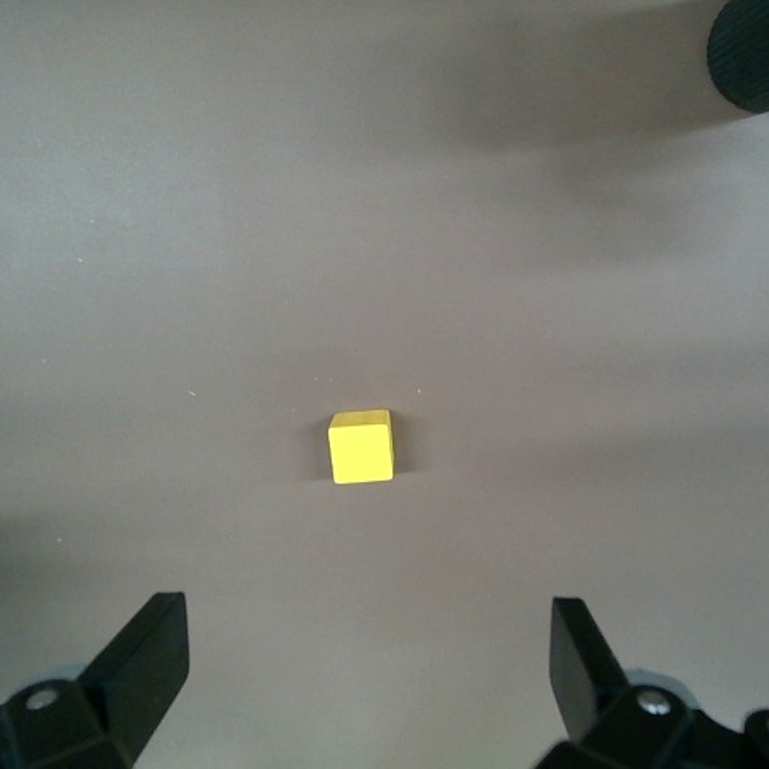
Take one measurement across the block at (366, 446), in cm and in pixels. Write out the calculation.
Actual size ≈ 5.2 cm
Endpoints: (329, 449), (393, 444)
Size in the image = √((393 - 329)² + (449 - 444)²) = 64 px
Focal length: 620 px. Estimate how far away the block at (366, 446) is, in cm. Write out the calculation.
Distance = focal length × actual size / size in the image = 620 × 5.2 / 64 = 50.4 cm
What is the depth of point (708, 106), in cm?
50.7
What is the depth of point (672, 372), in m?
0.55
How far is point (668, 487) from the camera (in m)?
0.58
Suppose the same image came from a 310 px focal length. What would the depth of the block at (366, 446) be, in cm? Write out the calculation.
Distance = focal length × actual size / size in the image = 310 × 5.2 / 64 = 25.2 cm
